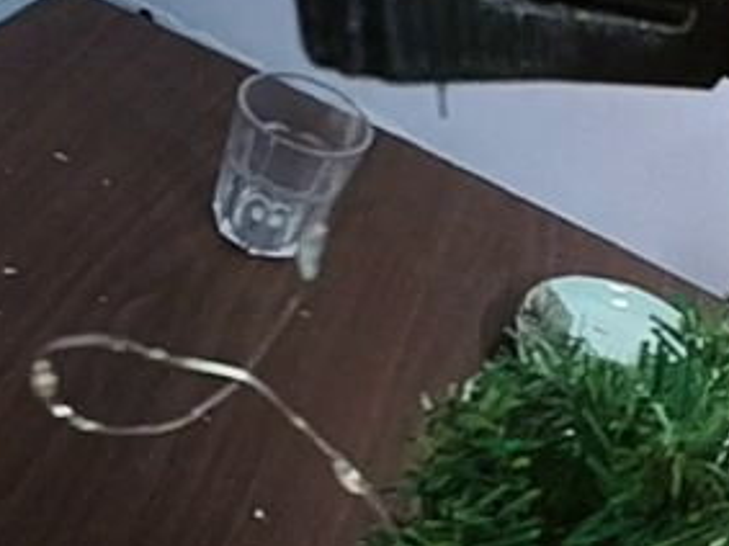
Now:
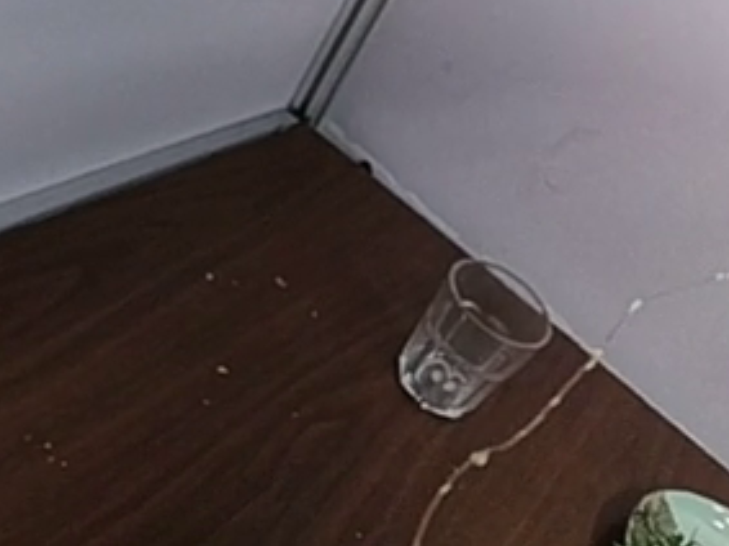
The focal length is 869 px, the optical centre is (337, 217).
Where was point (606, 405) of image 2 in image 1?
[463, 203]
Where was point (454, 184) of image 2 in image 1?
[242, 8]
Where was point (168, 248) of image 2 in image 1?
out of view
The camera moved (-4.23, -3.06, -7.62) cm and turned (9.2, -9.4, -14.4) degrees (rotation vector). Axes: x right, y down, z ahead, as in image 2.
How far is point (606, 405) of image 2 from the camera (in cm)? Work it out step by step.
In image 1: (463, 203)
Lens distortion: too large to triangulate
Estimated depth ≈ 71.3 cm
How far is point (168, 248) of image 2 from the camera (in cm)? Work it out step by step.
In image 1: out of view, so can't triangulate
Estimated depth ≈ 61.1 cm
